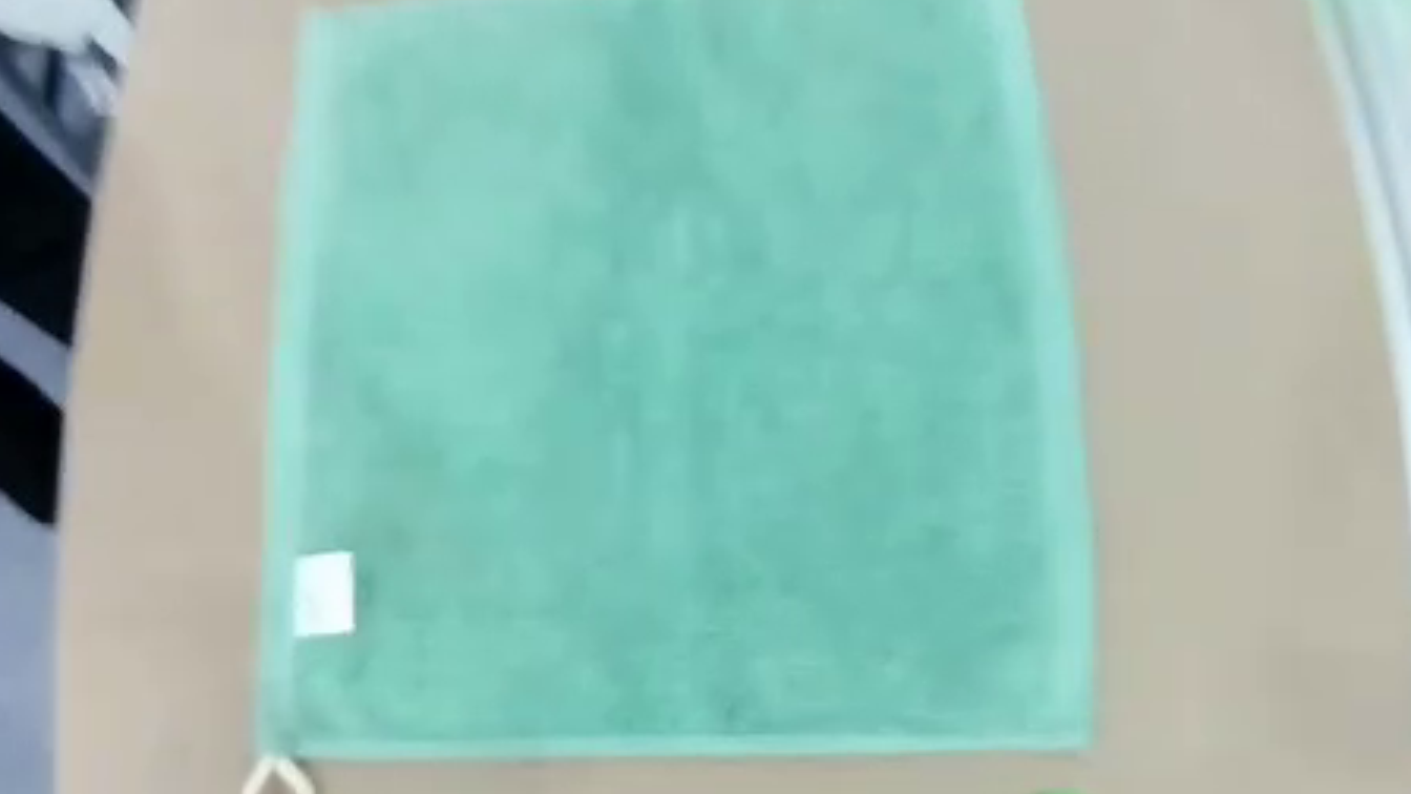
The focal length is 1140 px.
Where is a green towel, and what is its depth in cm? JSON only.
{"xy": [678, 401], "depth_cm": 45.5}
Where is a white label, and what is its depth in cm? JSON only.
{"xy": [322, 593], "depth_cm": 45.7}
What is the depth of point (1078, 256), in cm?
45.0
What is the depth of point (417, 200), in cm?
48.0
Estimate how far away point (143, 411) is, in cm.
48.0
